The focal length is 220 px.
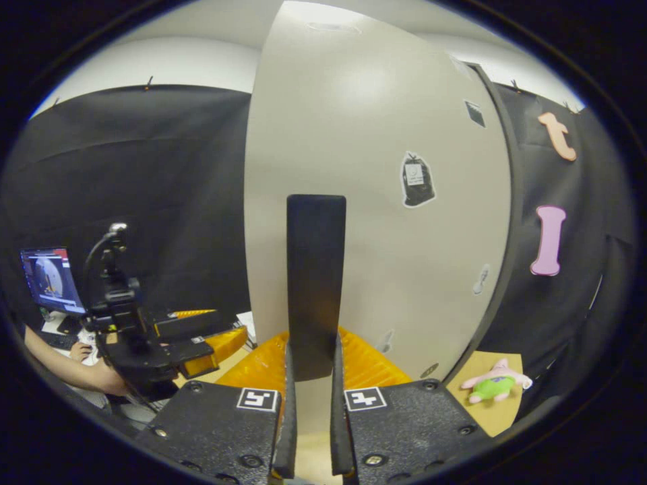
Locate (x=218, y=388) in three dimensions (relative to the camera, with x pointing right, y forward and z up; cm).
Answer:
(-4.0, 5.8, -6.5)

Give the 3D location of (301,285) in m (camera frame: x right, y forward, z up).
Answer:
(-0.012, 0.115, -0.027)

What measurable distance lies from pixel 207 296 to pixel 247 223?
1160mm

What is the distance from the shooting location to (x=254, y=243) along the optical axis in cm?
12.8

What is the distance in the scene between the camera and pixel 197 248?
39.88 inches

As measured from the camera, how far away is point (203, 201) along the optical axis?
39.14 inches

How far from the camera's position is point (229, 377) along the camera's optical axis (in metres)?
0.077

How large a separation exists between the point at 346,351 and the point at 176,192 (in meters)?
1.284

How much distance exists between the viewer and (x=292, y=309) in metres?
0.118

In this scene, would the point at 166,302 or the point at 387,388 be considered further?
the point at 166,302

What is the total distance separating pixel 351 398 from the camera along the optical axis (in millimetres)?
61

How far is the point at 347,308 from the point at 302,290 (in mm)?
56

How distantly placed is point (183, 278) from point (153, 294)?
0.854 feet

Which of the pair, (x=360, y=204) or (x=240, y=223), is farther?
(x=240, y=223)

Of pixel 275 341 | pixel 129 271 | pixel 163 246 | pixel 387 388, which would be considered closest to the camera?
pixel 387 388

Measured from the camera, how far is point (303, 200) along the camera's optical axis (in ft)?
0.347

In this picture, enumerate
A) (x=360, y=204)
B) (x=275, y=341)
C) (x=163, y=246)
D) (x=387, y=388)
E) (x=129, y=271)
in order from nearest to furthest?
1. (x=387, y=388)
2. (x=275, y=341)
3. (x=360, y=204)
4. (x=129, y=271)
5. (x=163, y=246)

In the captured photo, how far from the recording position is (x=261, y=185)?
0.123 metres

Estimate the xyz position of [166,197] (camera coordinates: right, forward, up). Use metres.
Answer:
(-0.910, 0.993, 0.312)

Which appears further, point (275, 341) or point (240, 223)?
point (240, 223)

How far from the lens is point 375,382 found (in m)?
0.076

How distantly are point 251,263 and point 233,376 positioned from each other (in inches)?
3.06
